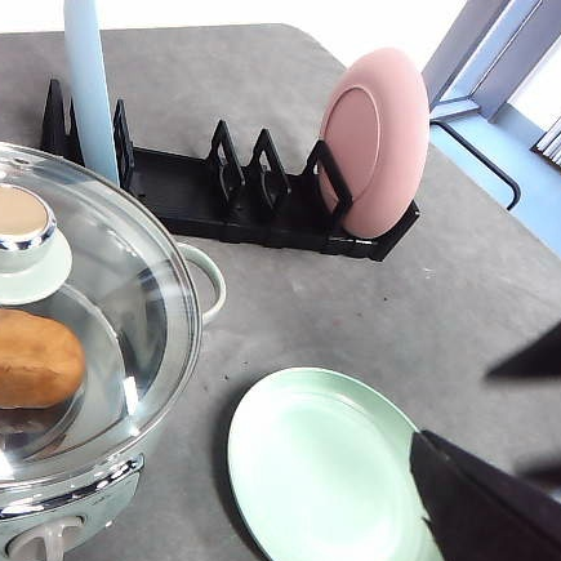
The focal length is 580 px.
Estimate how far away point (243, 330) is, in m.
0.571
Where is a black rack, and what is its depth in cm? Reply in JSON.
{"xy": [227, 194], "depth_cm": 64.6}
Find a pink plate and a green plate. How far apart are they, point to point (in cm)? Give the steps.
Pink plate: pixel (375, 142), depth: about 58.9 cm
Green plate: pixel (330, 484), depth: about 48.9 cm
Difference in the image plane: about 32.0 cm
Depth difference = 58.9 - 48.9 = 10.0 cm
Distance = sqrt(difference in the image plane^2 + depth difference^2) = sqrt(32.0^2 + 10.0^2) = 33.5 cm
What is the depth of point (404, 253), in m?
0.749
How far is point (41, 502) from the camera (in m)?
0.281
